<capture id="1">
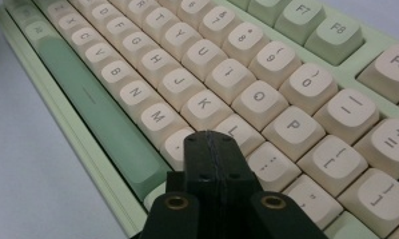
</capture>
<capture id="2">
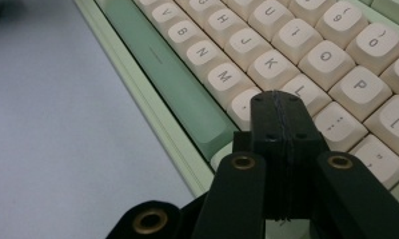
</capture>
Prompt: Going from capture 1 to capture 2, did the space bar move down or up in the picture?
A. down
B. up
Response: B

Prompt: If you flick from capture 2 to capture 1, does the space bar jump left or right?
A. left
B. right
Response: A

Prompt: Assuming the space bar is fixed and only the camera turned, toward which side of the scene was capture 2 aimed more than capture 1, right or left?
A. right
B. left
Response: B

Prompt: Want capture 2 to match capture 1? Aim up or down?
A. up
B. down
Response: A

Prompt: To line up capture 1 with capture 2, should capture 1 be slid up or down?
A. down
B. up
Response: B

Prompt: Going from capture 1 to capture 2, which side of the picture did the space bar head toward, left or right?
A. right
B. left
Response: A

